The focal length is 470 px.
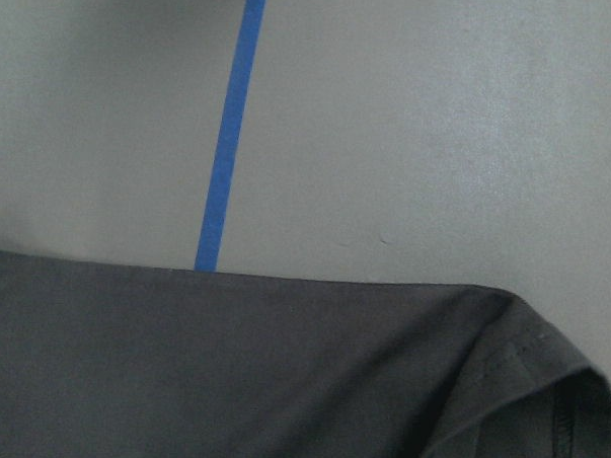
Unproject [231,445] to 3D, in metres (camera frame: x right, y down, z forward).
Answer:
(-0.031, 0.090, 0.195)

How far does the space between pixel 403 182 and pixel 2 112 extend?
0.202 metres

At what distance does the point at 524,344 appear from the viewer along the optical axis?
0.167m

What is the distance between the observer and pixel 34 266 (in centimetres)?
21.7

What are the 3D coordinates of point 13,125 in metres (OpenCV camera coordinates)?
(-0.145, -0.052, 0.234)

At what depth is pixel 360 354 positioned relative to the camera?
0.199 m

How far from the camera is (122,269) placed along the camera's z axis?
214mm

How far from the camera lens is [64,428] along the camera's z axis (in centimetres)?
20.0

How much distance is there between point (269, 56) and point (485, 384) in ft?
0.579

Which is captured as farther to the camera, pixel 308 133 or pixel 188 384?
pixel 308 133

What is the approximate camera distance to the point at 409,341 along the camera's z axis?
0.652 ft

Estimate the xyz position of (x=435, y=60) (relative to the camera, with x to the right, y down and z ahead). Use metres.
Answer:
(0.063, -0.082, 0.228)

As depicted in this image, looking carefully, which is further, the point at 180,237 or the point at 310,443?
the point at 180,237

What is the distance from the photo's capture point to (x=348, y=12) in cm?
23.6

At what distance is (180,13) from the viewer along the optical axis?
0.241 m

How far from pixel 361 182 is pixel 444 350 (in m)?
0.082

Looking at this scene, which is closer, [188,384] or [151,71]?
[188,384]

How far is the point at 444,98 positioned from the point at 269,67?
0.086 metres

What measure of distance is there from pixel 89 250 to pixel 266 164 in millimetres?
91

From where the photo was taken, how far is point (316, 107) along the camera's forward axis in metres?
0.226
